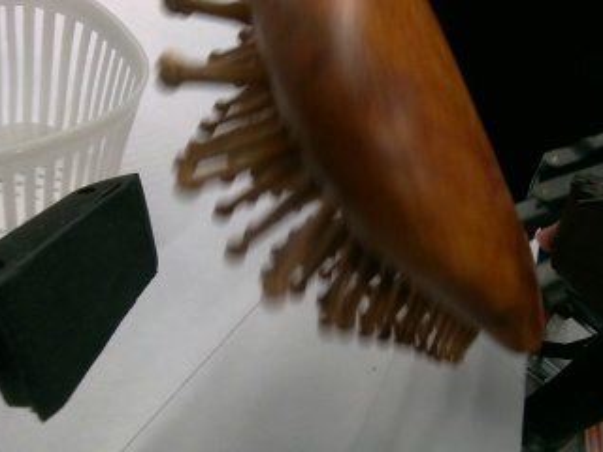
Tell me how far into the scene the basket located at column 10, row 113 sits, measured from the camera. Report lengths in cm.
23.4 centimetres, roughly.
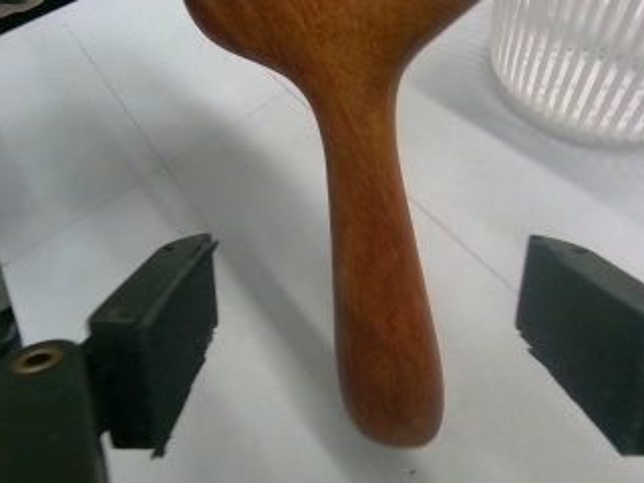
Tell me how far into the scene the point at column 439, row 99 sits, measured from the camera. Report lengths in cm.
26.0 centimetres, roughly.
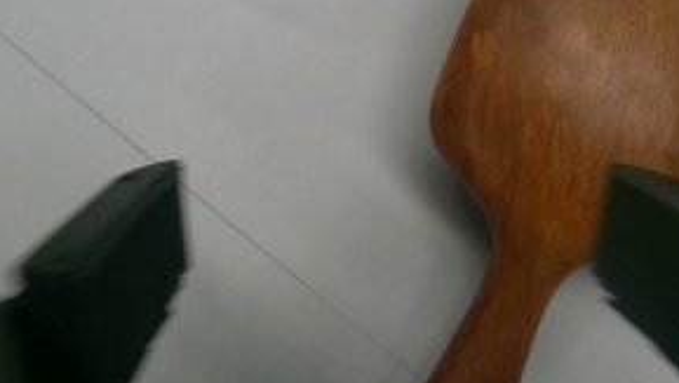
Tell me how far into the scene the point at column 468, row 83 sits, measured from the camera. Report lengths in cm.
13.5 centimetres, roughly.
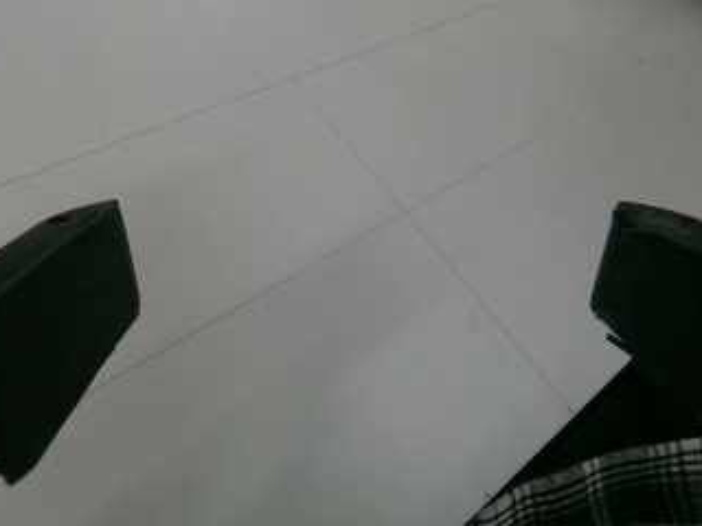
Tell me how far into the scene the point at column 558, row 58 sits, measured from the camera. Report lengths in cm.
29.6 centimetres, roughly.
